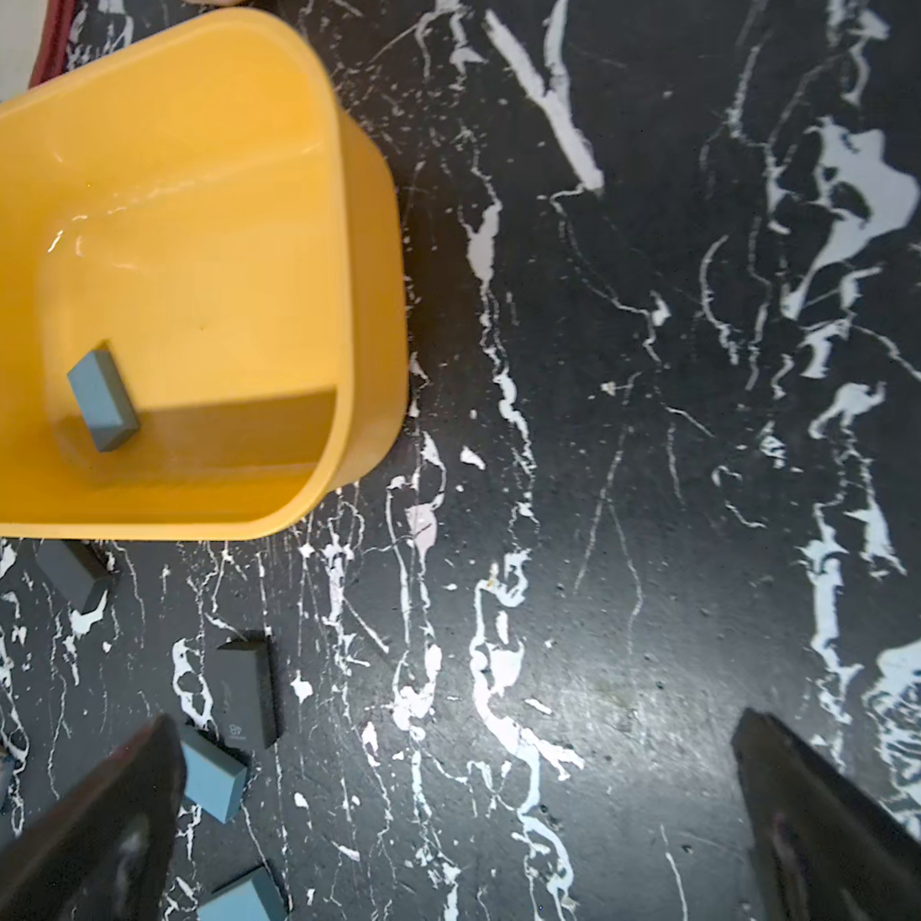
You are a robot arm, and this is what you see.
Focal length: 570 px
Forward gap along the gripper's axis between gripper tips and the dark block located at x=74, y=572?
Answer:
Roughly 176 mm.
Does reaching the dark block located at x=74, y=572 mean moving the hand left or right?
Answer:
Left, that's it.
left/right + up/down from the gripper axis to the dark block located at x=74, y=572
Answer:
Move the gripper 215 mm left and 116 mm down.
